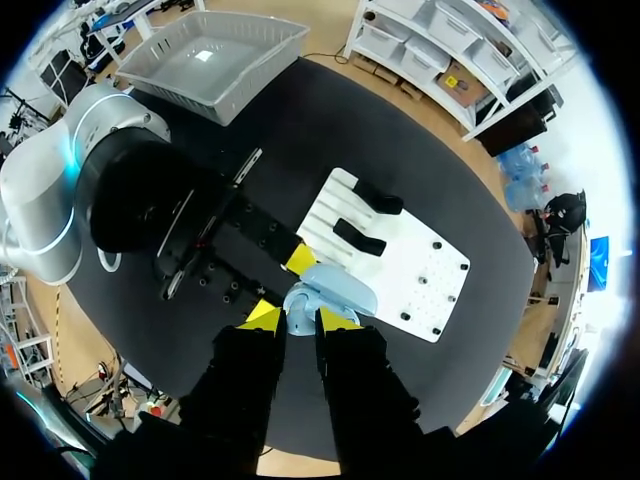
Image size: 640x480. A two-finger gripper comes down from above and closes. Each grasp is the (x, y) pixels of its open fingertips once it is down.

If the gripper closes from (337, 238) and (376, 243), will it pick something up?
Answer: No

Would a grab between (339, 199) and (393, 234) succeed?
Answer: No

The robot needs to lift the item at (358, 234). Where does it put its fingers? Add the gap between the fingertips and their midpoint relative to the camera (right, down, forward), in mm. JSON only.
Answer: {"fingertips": [[346, 252], [361, 224]], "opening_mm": 42, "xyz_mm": [60, 7, 269]}

